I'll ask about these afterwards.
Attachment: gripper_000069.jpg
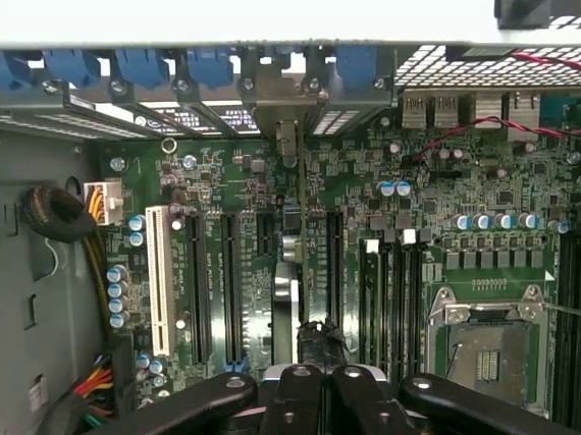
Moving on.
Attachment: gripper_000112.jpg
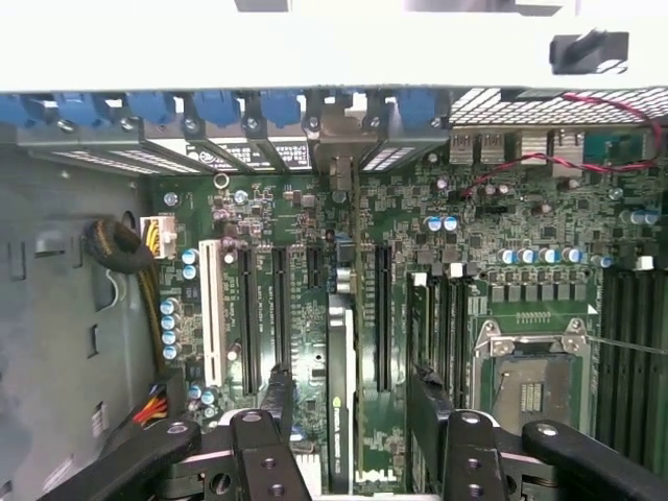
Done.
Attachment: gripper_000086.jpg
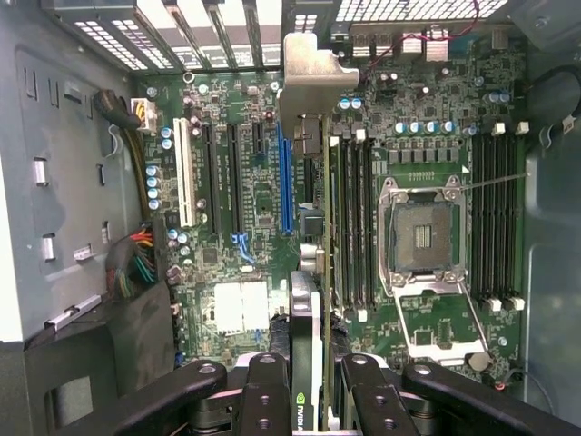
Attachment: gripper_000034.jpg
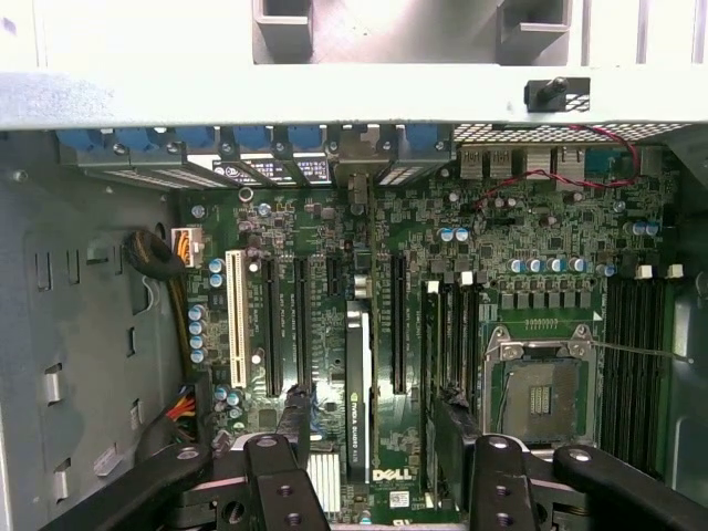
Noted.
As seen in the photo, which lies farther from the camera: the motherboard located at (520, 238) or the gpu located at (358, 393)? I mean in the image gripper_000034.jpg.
The more distant is the motherboard.

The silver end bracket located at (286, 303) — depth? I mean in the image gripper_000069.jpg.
Maybe 17.2 cm.

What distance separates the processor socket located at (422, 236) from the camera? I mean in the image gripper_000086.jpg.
About 30.7 cm from the camera.

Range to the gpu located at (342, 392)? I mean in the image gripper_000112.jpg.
Somewhere near 18.6 cm.

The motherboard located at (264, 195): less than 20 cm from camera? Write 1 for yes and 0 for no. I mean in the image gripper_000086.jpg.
0

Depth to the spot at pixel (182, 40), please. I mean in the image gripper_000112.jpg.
Maybe 9.3 cm.

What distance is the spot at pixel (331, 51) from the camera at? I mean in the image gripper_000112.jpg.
It's about 9.4 cm away.

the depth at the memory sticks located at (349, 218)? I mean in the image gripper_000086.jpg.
Close to 30.3 cm.

